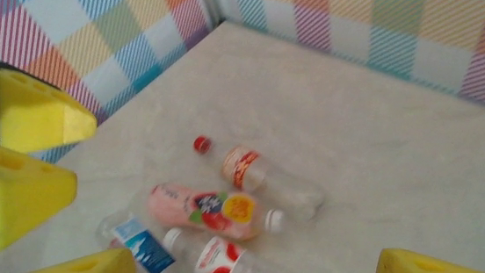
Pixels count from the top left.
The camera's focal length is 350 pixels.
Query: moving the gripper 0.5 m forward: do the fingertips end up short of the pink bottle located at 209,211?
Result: No.
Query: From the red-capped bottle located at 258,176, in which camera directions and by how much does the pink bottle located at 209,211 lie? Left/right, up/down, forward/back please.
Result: Left by 0.068 m / down by 0.046 m / back by 0.031 m.
